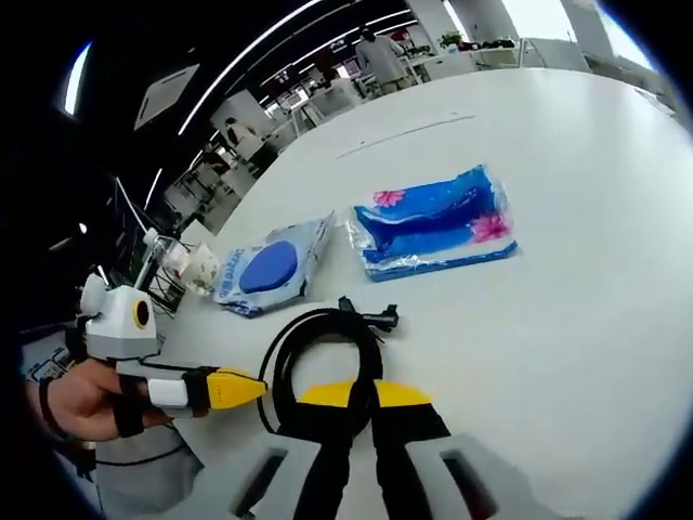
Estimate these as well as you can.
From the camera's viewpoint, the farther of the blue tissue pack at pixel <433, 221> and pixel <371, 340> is the blue tissue pack at pixel <433, 221>.
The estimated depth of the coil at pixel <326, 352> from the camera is 173 mm.
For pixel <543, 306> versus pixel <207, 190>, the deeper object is pixel <207, 190>.
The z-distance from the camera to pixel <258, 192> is 635 mm.
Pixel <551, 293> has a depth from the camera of 109 mm.
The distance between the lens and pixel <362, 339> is 153 mm.
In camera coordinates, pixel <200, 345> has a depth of 291 mm.
